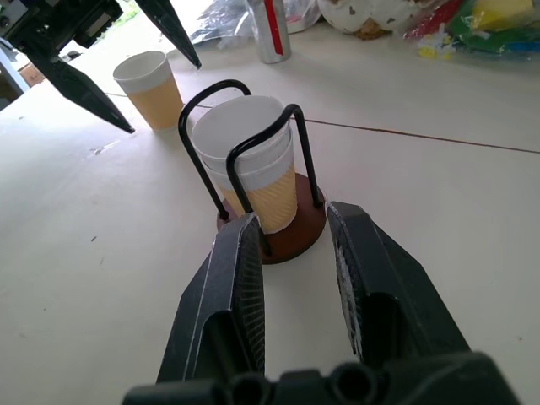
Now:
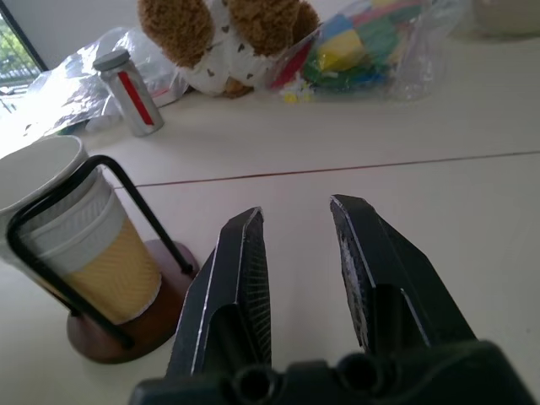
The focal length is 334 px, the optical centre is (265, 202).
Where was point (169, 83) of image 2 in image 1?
[301, 11]
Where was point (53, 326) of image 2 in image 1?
[208, 223]
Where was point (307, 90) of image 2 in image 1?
[449, 47]
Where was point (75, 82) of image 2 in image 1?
out of view
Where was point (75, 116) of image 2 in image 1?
[210, 31]
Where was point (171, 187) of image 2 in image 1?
hidden
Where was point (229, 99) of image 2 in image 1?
[360, 40]
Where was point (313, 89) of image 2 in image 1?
[455, 47]
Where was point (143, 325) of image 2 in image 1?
[278, 240]
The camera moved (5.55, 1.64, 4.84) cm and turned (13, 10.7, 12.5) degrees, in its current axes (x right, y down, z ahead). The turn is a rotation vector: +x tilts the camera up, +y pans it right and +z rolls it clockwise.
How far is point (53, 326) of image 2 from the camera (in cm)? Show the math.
In image 1: (208, 223)
Lens distortion: small
Corrected for the turn = (208, 223) rotated by (-13, -10.7, -12.5) degrees = (152, 325)
Shift in x = 152 - 53 = 99 px
Pixels from centre = 152 - 265 = -113 px
Depth = (focal length * move right - pixels from centre * move ahead) / shift = (334 * 5.55 - (-113) * 4.84) / 99 = (1853.7 - (-546.92)) / 99 = 2400.62 / 99 = 24.2 cm
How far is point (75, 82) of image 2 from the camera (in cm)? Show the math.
In image 1: out of view, so can't triangulate
Estimated depth ≈ 54.6 cm
